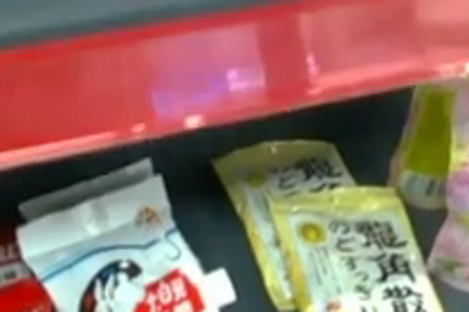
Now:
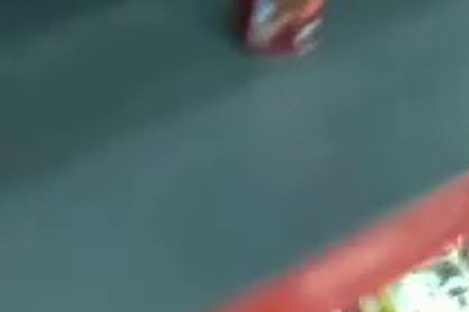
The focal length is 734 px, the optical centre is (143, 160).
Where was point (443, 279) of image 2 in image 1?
[383, 274]
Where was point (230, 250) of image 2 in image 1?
out of view
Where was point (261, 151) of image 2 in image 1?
out of view
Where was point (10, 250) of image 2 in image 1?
out of view
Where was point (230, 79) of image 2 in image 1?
out of view
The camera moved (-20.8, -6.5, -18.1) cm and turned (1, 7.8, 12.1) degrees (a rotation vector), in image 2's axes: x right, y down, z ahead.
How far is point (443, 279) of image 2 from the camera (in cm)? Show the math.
Match in image 1: (383, 274)
Lens distortion: small
Without the rotation = (383, 274) rotated by (-1, -7.8, -12.1) degrees = (297, 242)
Parallax in x = 297 - 443 = -146 px
Pixels from centre = 297 - 143 = 154 px
Depth = (focal length · move right - pixels from centre · move ahead) / parallax = (734 · (-20.8) - 154 · (-18.1)) / (-146) = (-15267.2 - (-2787.4)) / (-146) = -12479.8 / (-146) = 85.5 cm
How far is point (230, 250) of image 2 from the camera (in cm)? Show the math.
Match in image 1: out of view, so can't triangulate
Depth by eye ≈ 41.8 cm
